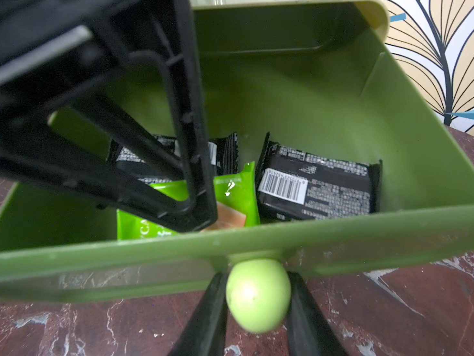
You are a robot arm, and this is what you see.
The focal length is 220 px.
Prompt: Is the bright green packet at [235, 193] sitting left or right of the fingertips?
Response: left

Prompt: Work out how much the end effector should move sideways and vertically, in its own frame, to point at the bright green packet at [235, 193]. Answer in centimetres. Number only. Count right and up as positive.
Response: [-1.1, 2.5]

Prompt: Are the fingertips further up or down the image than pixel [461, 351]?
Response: up

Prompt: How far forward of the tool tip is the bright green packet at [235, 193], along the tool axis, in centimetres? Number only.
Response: 2.8

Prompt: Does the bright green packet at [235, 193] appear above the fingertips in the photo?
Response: yes

